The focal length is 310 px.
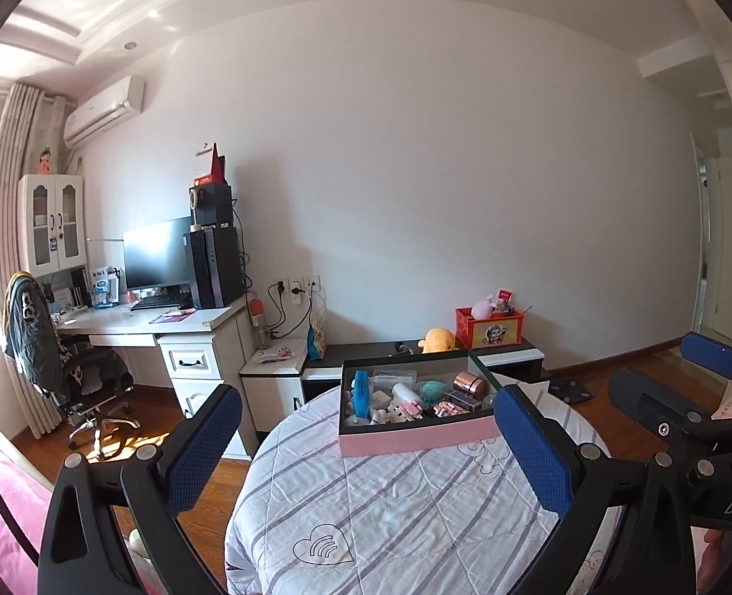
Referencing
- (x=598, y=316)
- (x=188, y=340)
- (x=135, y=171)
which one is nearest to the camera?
(x=188, y=340)

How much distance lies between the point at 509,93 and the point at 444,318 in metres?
1.436

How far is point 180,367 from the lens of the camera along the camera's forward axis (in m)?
1.128

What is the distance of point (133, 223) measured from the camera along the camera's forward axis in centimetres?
152.1

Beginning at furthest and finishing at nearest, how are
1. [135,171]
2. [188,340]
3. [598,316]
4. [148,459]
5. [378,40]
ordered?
[598,316], [135,171], [378,40], [188,340], [148,459]

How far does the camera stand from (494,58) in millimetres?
1326

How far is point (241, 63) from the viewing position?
1.327m

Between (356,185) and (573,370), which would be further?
(573,370)

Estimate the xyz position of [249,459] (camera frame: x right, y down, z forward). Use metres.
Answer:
(-0.568, 0.791, 1.260)

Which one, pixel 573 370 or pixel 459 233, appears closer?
pixel 459 233

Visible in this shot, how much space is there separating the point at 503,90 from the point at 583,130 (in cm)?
64.1

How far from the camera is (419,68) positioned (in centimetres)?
136.1

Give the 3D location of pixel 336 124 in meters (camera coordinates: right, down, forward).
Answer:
(-0.158, -0.925, 1.440)

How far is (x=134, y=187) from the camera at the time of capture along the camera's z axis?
1.472m

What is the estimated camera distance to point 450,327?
5.463 ft

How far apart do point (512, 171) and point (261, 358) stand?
169.1 centimetres

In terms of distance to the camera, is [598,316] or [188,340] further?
[598,316]

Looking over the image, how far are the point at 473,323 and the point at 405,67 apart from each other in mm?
1474

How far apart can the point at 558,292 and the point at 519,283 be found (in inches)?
12.11

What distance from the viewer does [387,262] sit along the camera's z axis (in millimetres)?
1593

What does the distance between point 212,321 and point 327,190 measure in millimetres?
872

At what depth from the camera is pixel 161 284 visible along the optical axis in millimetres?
1440

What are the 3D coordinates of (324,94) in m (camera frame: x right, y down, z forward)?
(-0.228, -1.115, 1.399)
